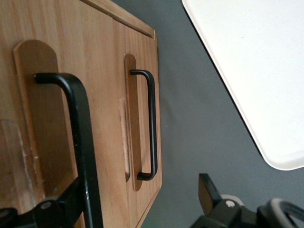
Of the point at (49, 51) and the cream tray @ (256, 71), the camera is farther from the cream tray @ (256, 71).
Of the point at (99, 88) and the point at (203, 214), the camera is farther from the point at (203, 214).
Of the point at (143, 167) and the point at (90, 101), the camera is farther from the point at (143, 167).
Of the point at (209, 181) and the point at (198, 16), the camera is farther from the point at (198, 16).
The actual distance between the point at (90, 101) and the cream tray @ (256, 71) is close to 0.29 meters.
